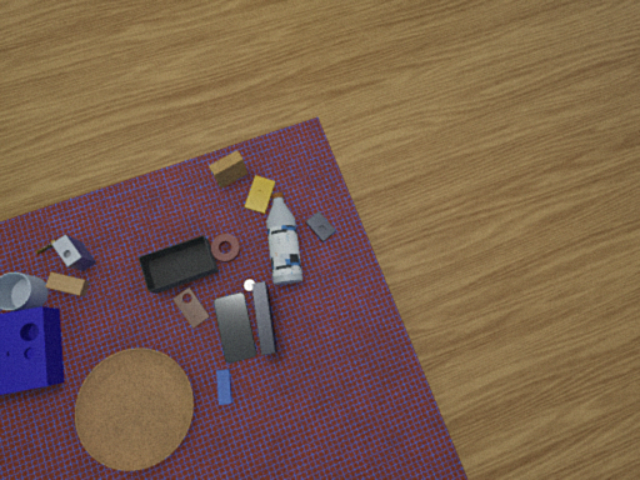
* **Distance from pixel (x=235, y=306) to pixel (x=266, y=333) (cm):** 13.9
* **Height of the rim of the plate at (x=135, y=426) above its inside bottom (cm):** 2.2
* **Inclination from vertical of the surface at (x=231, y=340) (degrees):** 90
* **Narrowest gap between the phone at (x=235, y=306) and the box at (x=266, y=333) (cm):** 1.7
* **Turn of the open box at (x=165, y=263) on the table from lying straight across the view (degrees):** 20
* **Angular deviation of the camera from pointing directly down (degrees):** 12
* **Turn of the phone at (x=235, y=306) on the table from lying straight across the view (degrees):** 76
